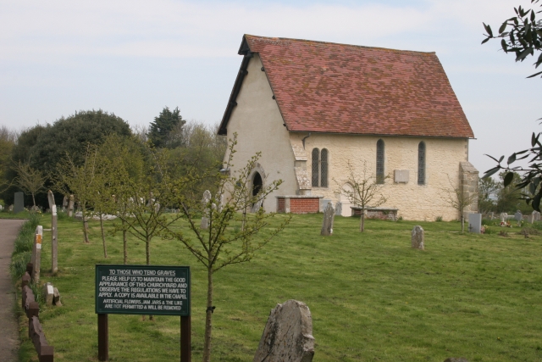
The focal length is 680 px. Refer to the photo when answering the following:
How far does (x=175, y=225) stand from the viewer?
82.0 feet

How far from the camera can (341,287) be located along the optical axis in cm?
1477

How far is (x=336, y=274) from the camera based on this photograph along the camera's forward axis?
16.3 metres

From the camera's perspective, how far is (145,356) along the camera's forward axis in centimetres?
936

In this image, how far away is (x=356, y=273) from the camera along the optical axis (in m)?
16.6

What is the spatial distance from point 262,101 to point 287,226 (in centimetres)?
1265

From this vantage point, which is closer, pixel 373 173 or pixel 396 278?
pixel 396 278

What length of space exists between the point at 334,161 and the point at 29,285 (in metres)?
24.5

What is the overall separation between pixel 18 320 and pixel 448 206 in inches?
1195

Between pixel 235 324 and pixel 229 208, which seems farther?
pixel 235 324

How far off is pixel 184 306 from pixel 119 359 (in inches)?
54.2

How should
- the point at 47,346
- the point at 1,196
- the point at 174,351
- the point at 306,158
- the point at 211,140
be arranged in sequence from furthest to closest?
the point at 211,140 → the point at 1,196 → the point at 306,158 → the point at 174,351 → the point at 47,346

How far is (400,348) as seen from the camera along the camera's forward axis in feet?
33.7

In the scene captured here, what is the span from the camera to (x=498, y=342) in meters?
10.8

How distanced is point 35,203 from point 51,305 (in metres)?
37.2

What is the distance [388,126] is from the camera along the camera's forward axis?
3606 cm

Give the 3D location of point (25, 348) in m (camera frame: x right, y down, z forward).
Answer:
(-3.37, 2.30, 9.37)

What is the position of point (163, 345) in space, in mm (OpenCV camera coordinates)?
(-1570, 2407, 9984)

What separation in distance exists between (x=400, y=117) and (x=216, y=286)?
24.4 meters

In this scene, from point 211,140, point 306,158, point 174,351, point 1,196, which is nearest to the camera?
point 174,351

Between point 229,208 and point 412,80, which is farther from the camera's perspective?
point 412,80

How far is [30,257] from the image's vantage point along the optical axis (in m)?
16.2

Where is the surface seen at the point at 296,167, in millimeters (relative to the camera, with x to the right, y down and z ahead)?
(1282, -672, 33812)
